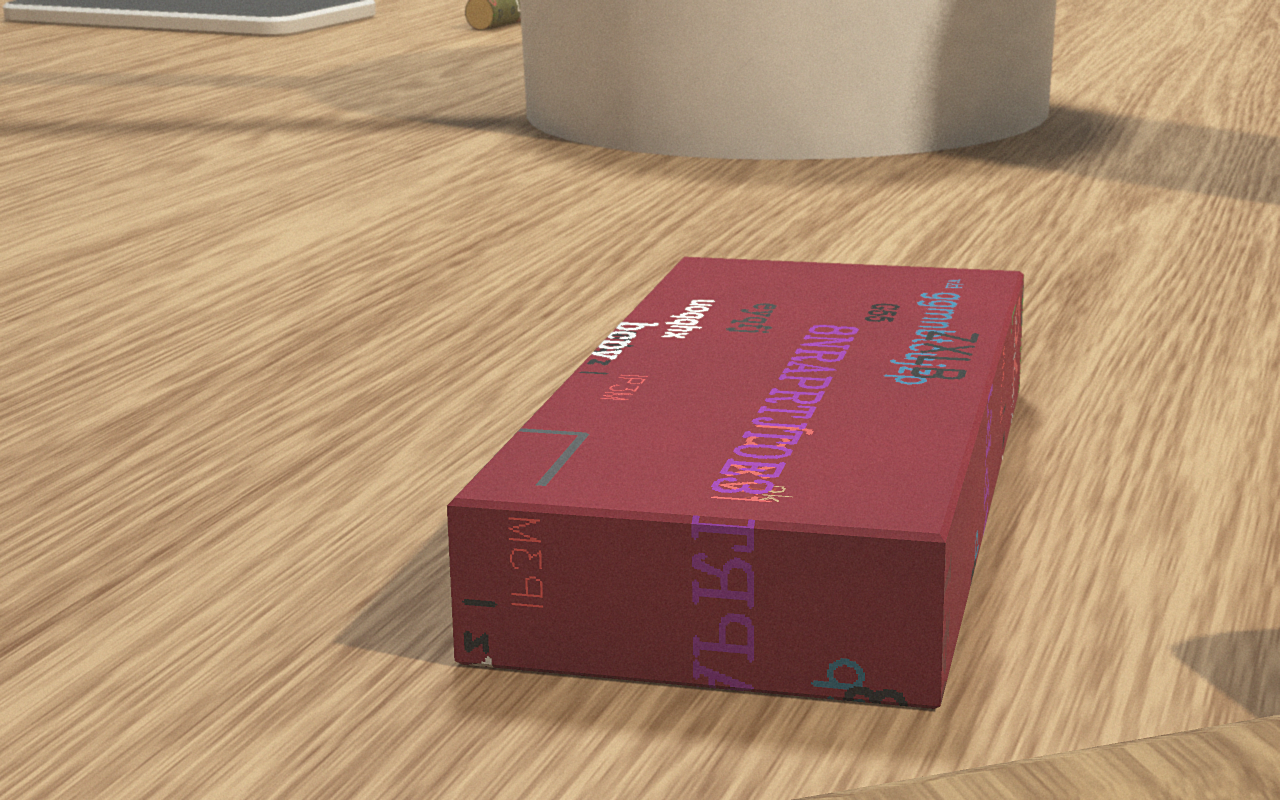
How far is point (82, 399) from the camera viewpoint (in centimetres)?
37.4

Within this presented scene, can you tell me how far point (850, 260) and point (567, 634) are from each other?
0.729 ft

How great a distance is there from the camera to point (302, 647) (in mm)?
269

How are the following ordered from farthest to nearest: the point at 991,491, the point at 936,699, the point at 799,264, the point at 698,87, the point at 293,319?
1. the point at 698,87
2. the point at 293,319
3. the point at 799,264
4. the point at 991,491
5. the point at 936,699

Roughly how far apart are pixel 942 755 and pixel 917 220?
278 millimetres

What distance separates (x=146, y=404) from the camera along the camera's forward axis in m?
0.370

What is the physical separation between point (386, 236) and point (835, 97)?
0.476 feet

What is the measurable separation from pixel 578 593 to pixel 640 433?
0.032 meters

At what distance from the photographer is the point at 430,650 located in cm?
26.7

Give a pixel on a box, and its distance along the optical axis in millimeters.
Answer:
(753, 486), 258 millimeters

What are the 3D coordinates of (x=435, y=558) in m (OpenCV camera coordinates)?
(-0.030, 0.023, 0.298)

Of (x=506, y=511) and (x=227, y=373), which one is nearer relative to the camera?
(x=506, y=511)

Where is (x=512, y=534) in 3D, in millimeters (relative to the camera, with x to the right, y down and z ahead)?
(-16, 17, 255)

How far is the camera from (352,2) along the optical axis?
34.59 inches

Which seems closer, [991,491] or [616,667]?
[616,667]

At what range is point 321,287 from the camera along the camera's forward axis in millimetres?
448

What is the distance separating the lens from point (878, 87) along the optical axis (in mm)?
571

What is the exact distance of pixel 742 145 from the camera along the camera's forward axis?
576mm
